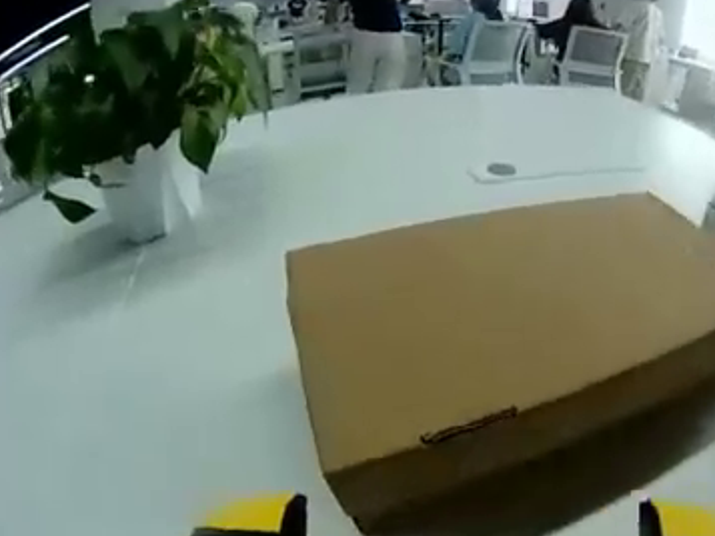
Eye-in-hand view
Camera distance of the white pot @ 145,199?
489 millimetres.
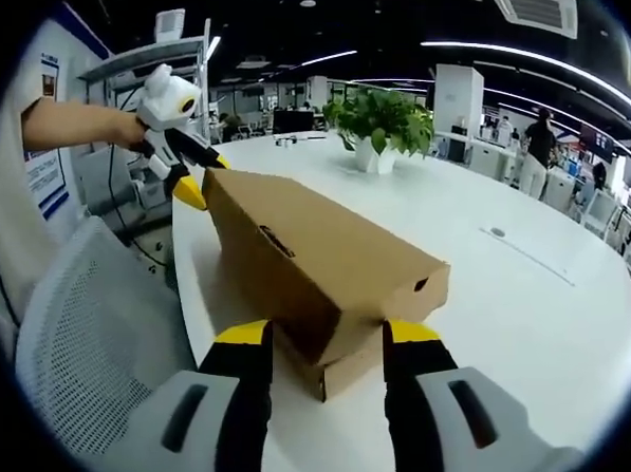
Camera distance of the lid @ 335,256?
130 millimetres.
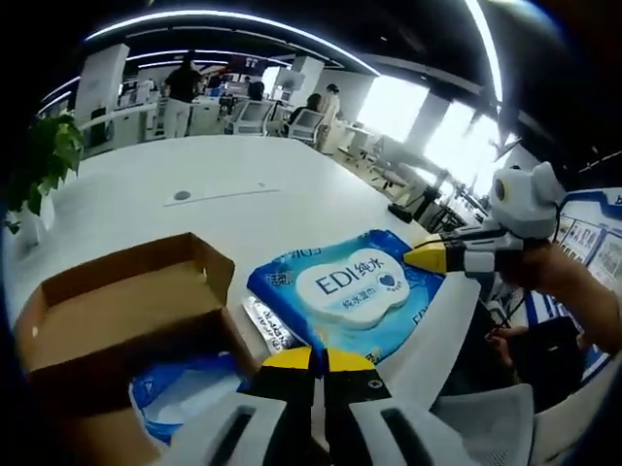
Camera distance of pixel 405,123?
3502 millimetres.
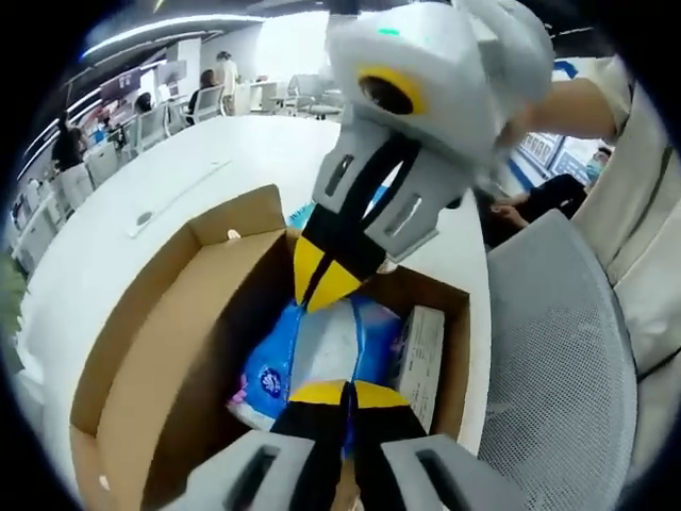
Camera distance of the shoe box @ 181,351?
105 millimetres.
